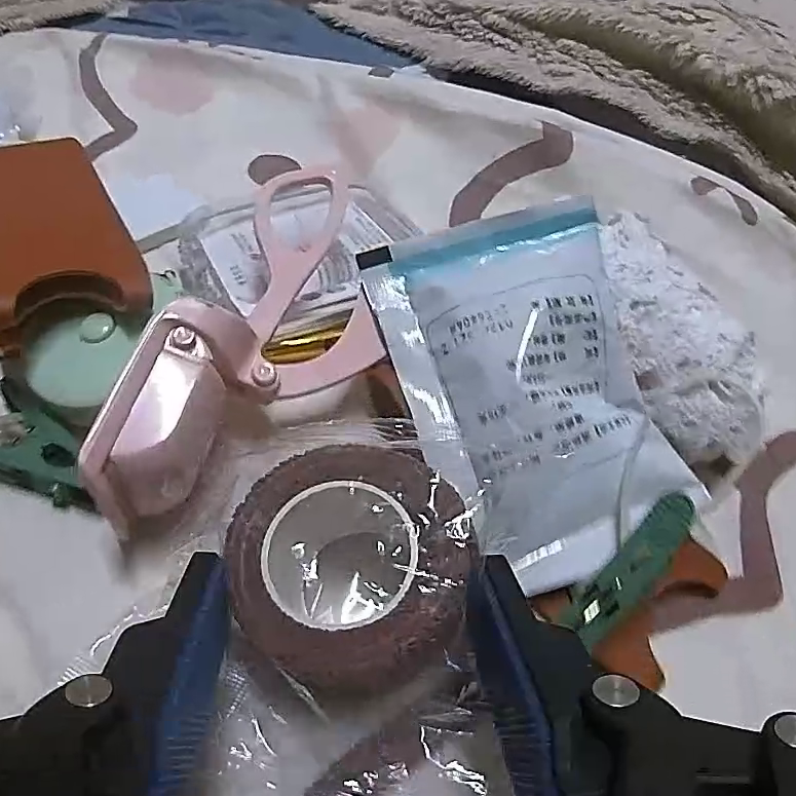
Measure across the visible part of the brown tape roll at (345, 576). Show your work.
Physical size ≈ 4.3 cm
Edge pixels: (229, 583), (467, 559)
Size in the image = sqrt((467 - 229)^2 + (583 - 559)^2) = 239 px
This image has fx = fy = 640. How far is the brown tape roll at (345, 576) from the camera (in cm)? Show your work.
Distance from the camera = focal length * physical size / size in the image = 640 * 4.3 / 239 = 11.5 cm
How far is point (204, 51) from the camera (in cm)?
29.3
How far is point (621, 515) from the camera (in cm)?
13.7
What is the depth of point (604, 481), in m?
0.14
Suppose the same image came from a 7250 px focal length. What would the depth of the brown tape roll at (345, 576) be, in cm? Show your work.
Distance from the camera = focal length * physical size / size in the image = 7250 * 4.3 / 239 = 130.4 cm
